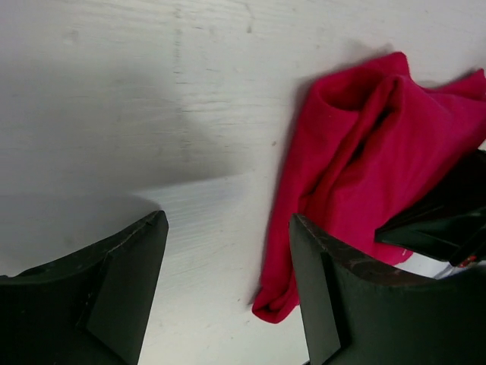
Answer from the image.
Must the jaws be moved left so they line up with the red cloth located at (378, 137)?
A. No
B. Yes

A

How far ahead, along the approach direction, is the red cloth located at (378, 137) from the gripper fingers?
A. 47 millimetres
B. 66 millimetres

A

